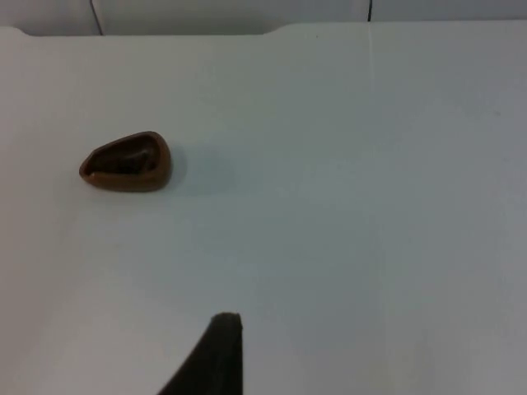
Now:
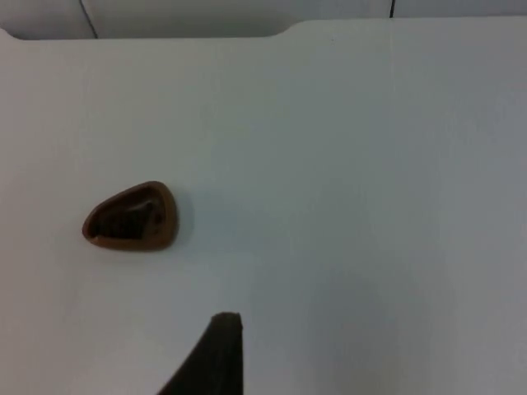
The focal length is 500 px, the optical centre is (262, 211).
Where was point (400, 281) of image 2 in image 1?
[382, 214]
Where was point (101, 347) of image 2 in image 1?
[91, 269]
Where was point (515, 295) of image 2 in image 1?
[490, 223]
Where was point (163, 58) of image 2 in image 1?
[163, 49]
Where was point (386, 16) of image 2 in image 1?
[365, 20]
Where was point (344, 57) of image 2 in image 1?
[328, 48]
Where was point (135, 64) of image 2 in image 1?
[138, 53]
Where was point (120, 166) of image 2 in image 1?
[119, 127]
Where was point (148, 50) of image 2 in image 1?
[150, 43]
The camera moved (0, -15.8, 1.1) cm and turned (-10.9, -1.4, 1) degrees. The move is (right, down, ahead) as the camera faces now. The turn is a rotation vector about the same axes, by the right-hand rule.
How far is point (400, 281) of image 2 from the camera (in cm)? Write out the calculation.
Same point in image 1: (382, 214)
Lens distortion: small
Corrected for the turn = (382, 214) rotated by (10.9, 1.4, -1) degrees = (396, 115)
Disparity in y = 115 - 281 = -166 px
Pixels from centre = 115 - 211 = -96 px
Depth = (focal length · move down - pixels from centre · move ahead) / disparity = (500 · (-15.8) - (-96) · 1.1) / (-166) = (-7900 - (-105.6)) / (-166) = -7794.4 / (-166) = 47.0 cm
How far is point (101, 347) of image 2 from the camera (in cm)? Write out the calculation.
Same point in image 1: (91, 269)
Lens distortion: small
Corrected for the turn = (91, 269) rotated by (10.9, 1.4, -1) degrees = (105, 176)
Disparity in y = 176 - 347 = -171 px
Pixels from centre = 176 - 211 = -35 px
Depth = (focal length · move down - pixels from centre · move ahead) / disparity = (500 · (-15.8) - (-35) · 1.1) / (-171) = (-7900 - (-38.5)) / (-171) = -7861.5 / (-171) = 46.0 cm
